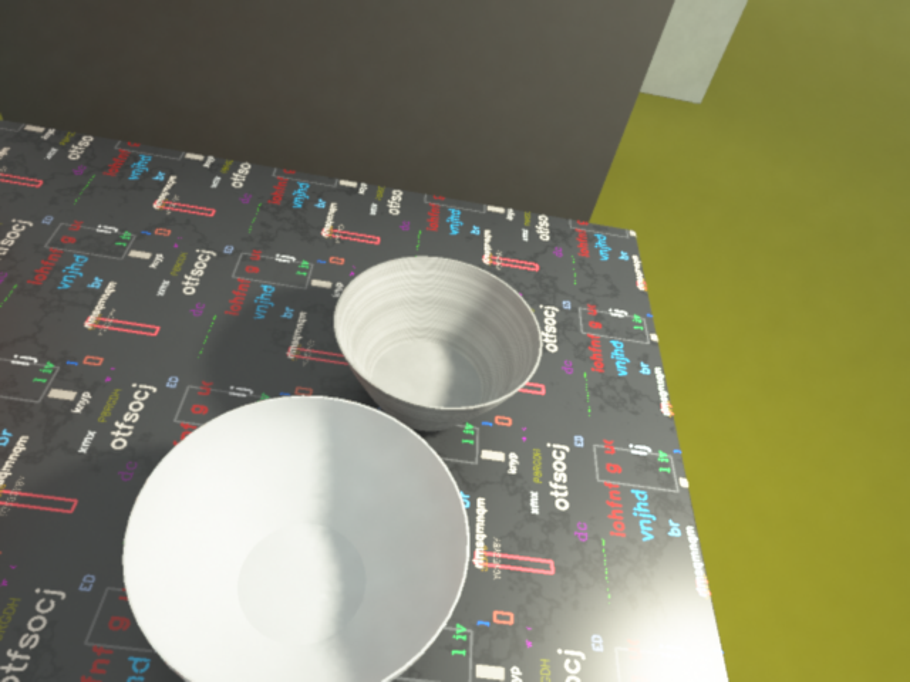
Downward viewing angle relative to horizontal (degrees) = 46
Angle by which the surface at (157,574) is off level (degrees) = 54
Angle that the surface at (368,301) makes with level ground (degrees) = 66
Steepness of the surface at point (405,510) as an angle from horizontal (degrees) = 45
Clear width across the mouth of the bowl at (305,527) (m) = 0.201
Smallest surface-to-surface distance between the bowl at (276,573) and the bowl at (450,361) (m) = 0.016
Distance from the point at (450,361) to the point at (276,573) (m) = 0.240
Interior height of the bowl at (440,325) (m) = 0.072
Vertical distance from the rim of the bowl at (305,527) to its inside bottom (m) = 0.075
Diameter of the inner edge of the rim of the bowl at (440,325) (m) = 0.164
